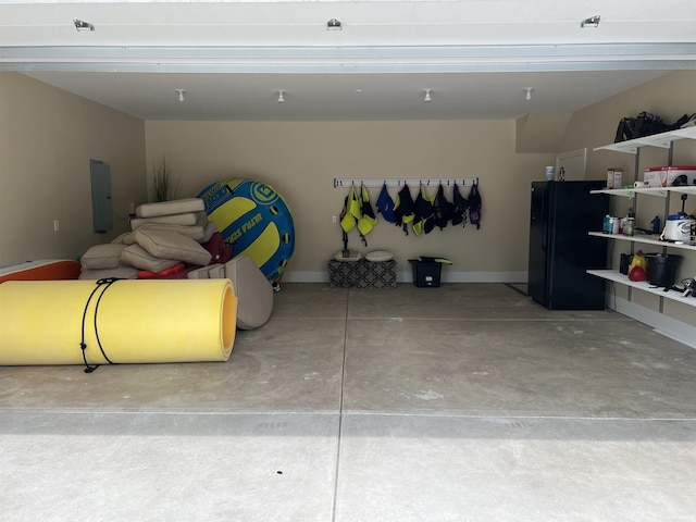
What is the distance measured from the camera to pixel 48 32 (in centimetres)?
296

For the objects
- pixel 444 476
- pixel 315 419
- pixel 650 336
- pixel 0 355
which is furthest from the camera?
pixel 650 336

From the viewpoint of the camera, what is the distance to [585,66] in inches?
132

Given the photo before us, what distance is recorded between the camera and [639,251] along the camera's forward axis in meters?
4.77

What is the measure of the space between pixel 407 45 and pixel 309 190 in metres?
4.36

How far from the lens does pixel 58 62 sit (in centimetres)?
341

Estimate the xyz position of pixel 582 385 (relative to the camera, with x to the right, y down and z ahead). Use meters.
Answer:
(1.60, 0.85, 3.38)

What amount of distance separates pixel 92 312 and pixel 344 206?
4.43 metres

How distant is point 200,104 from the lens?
19.8ft

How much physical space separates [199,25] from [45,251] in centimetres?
316

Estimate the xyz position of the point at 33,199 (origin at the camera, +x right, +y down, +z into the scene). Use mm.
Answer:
(-2951, -576, 4652)

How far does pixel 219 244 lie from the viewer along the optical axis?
5.67 meters

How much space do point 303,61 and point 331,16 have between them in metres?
0.64

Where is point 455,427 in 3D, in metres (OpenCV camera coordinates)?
(0.60, 0.93, 2.78)

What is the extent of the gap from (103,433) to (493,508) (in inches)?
81.1

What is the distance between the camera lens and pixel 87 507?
2.09m

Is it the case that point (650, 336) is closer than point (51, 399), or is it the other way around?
point (51, 399)

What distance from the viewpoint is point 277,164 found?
7.40 meters

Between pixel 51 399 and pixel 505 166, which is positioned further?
pixel 505 166

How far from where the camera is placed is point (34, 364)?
376cm

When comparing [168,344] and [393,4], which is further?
[168,344]

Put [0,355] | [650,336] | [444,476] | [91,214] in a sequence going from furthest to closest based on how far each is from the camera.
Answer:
[91,214] > [650,336] > [0,355] > [444,476]

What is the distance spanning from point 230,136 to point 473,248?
4013 mm
